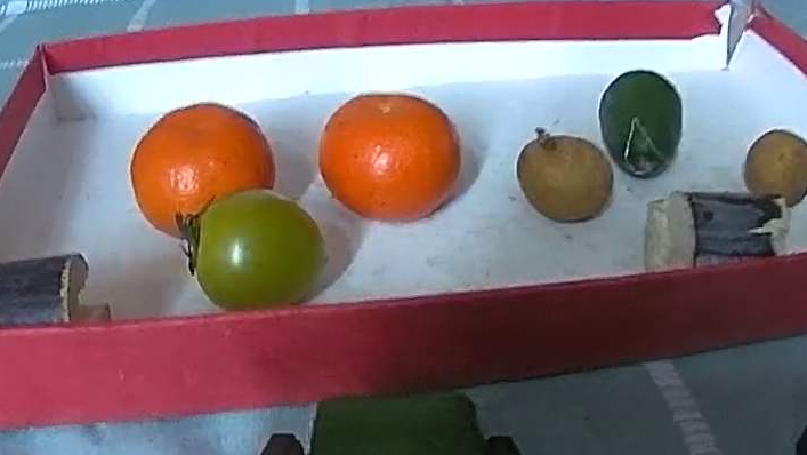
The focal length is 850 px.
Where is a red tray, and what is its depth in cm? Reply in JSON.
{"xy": [414, 314], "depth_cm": 18.4}
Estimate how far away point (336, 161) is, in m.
0.255
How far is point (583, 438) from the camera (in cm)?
19.3
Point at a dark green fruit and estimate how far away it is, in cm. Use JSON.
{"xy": [643, 109], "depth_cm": 28.4}
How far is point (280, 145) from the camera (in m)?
0.307
